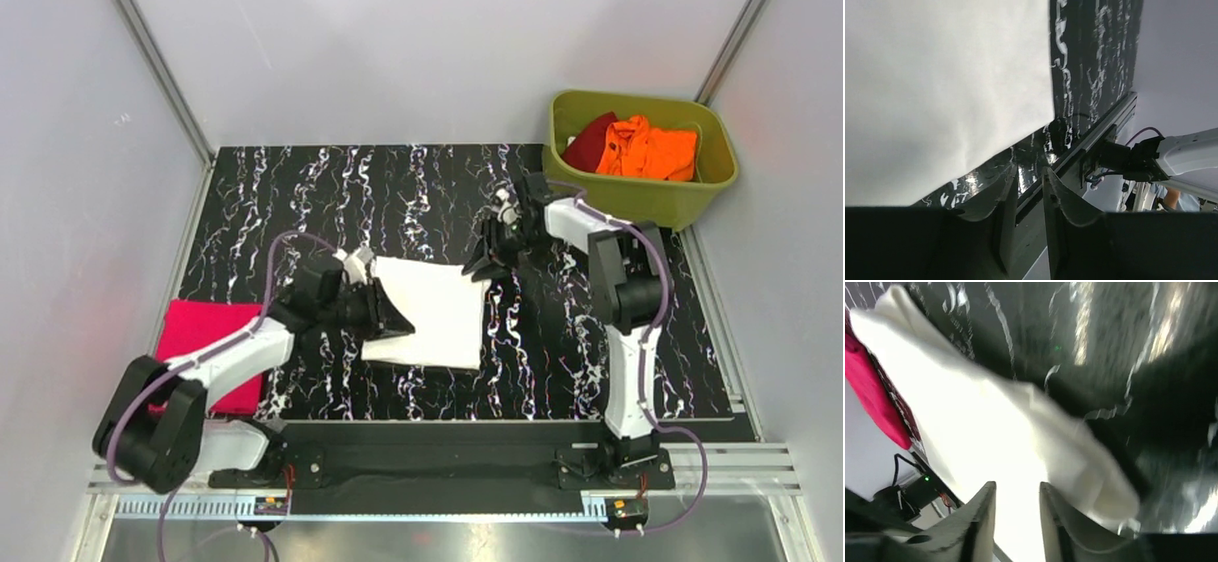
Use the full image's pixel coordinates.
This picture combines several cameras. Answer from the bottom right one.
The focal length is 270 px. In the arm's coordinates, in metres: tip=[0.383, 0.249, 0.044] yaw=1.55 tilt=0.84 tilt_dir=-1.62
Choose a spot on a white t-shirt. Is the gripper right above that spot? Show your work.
White t-shirt: pixel (990, 435)
Spot straight below the gripper: (1032, 474)
Offset right in the image ≈ -0.041 m
Offset up in the image ≈ 0.000 m
Image right, in the arm's axes = (cos(yaw), sin(yaw)) = (cos(1.55), sin(1.55)) = (0.021, 1.000)
Image up, in the arm's axes = (-sin(yaw), cos(yaw)) = (-1.000, 0.021)
Move = offset right × image right + offset up × image up = -0.041 × (0.021, 1.000) + 0.000 × (-1.000, 0.021) = (-0.001, -0.041) m
New position = tip + move = (0.383, 0.249) + (-0.001, -0.041) = (0.382, 0.208) m
Distance to move = √((-0.001)² + (-0.041)²) = 0.041 m
Lined up (within 0.02 m)? 0.041 ≥ 0.02, so no
